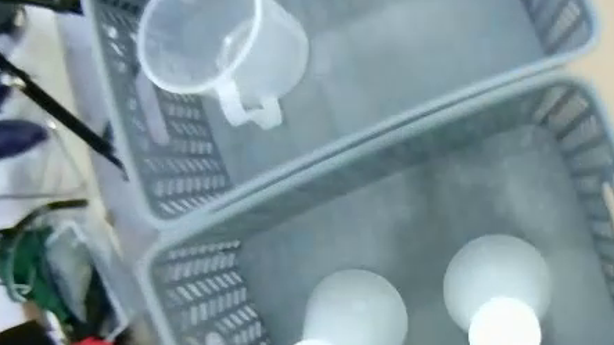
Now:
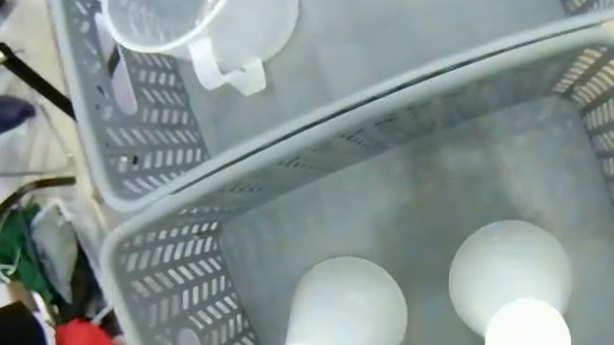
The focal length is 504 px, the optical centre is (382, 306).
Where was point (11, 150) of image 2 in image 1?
[24, 172]
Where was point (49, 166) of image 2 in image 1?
[61, 189]
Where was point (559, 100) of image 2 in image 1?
[537, 128]
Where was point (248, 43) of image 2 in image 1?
[266, 83]
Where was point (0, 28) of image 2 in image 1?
[13, 53]
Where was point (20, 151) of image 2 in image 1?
[32, 174]
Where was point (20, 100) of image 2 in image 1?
[33, 124]
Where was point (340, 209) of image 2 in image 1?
[347, 228]
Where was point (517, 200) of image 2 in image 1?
[502, 216]
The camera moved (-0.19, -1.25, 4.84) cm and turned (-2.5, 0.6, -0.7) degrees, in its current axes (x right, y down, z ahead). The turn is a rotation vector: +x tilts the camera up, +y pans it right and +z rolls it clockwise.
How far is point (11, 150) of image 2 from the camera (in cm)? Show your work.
In image 1: (24, 172)
Lens distortion: too large to triangulate
Depth ≈ 138.4 cm
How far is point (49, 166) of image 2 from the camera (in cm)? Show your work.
In image 1: (61, 189)
Lens distortion: too large to triangulate
Depth ≈ 136.7 cm
